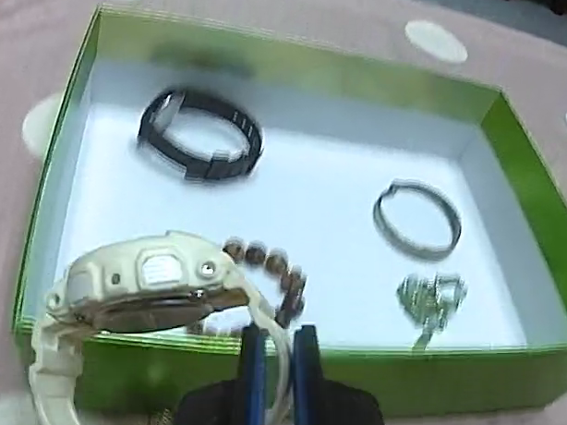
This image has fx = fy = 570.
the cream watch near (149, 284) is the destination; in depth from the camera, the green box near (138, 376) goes closer
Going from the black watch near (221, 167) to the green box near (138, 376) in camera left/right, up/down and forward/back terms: 19 mm left, 83 mm down and 127 mm back.
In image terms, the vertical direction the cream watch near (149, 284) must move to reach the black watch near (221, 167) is up.
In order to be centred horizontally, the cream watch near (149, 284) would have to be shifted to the right.
